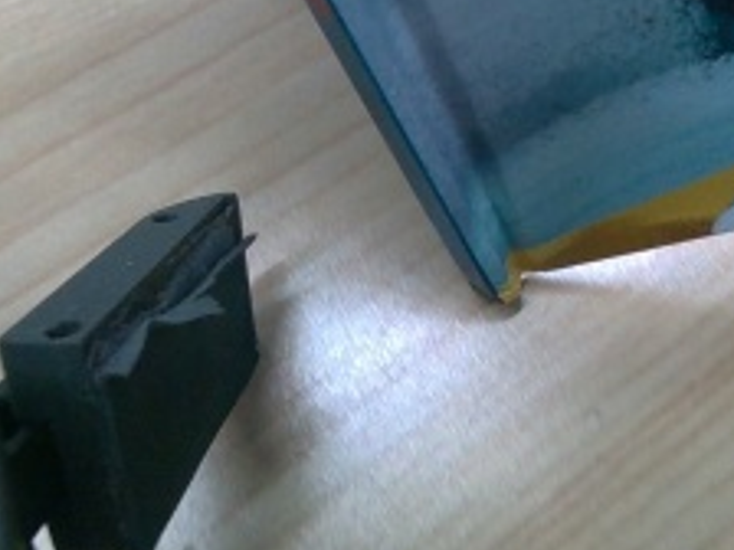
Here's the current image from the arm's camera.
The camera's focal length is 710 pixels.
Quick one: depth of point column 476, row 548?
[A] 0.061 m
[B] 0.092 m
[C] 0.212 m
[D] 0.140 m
B
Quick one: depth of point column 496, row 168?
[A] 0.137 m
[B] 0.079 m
B
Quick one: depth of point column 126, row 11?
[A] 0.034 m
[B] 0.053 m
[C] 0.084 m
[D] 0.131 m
D
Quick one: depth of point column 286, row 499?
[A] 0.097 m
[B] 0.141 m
A
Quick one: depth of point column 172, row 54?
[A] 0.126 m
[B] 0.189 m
A
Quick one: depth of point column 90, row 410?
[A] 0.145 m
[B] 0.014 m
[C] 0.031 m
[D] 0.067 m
D
